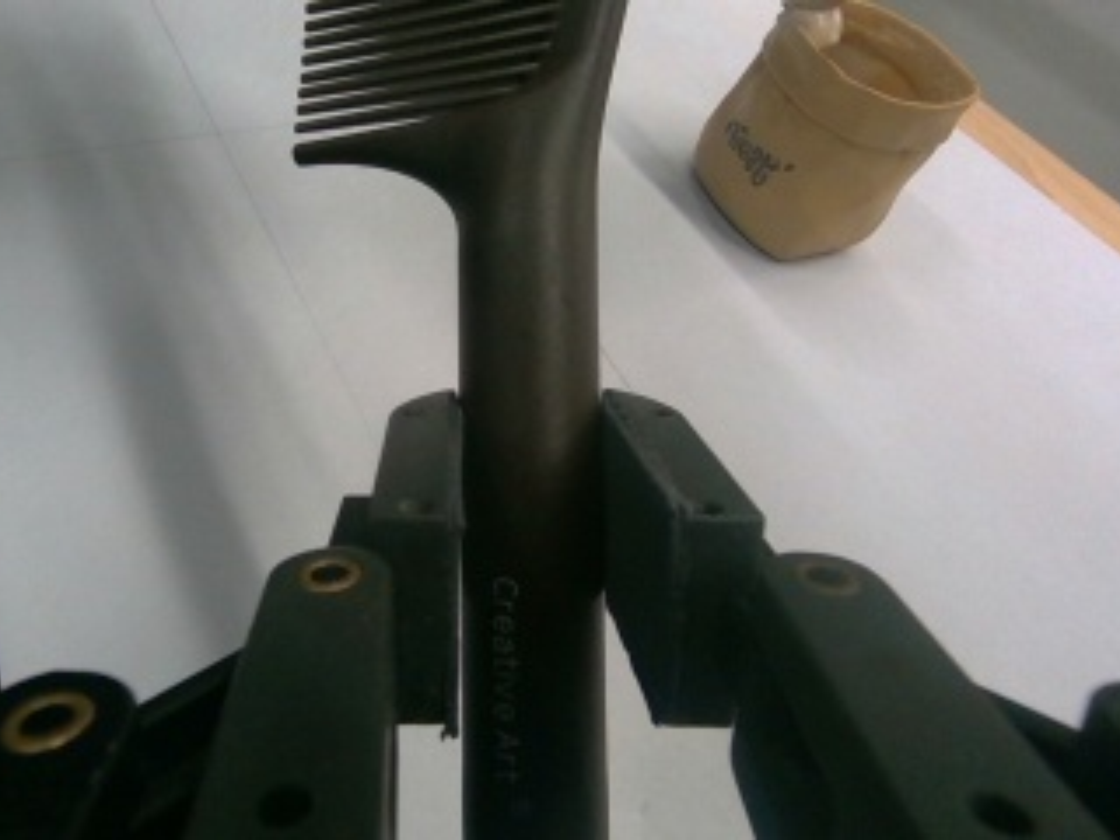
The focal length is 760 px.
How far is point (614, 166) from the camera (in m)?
0.34
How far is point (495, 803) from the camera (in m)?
0.08
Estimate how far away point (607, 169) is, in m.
0.34
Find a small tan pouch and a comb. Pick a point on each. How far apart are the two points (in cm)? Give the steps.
Small tan pouch: pixel (827, 131), depth: about 27.7 cm
Comb: pixel (526, 211), depth: about 9.0 cm
Gap across the image: about 15.0 cm
Depth gap = 27.7 - 9.0 = 18.7 cm
Distance = sqrt(gap across the image^2 + depth gap^2) = sqrt(15.0^2 + 18.7^2) = 24.0 cm
